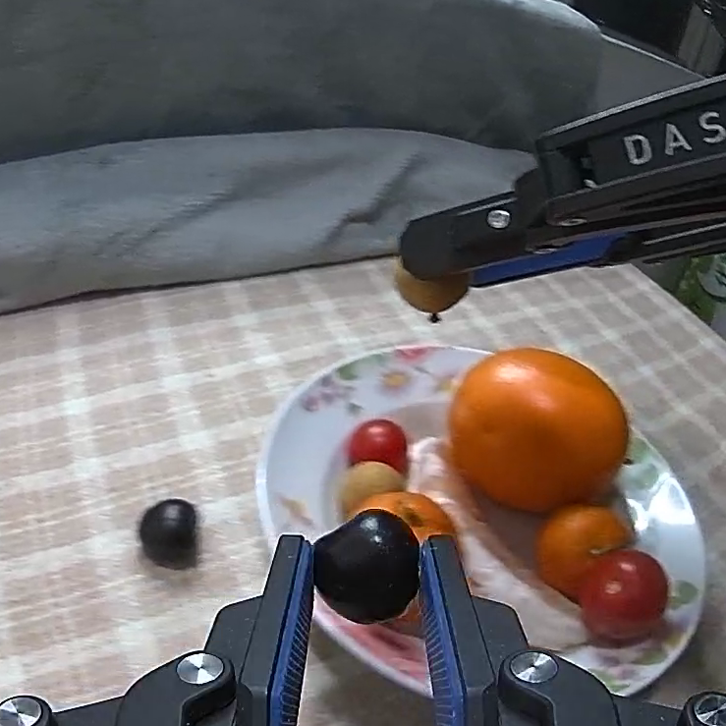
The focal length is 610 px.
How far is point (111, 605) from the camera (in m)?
0.189
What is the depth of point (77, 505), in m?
0.216
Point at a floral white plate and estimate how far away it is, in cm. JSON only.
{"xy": [403, 385], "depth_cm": 27.2}
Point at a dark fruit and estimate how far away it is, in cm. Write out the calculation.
Position in the image: (364, 562)
Endpoints: (366, 510), (366, 623)
Apparent size = 623 − 510 = 113 px
True size ≈ 2.5 cm
Distance from the camera = focal length × true size ÷ apparent size = 610 × 2.5 ÷ 113 = 13.5 cm
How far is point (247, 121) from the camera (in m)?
0.352
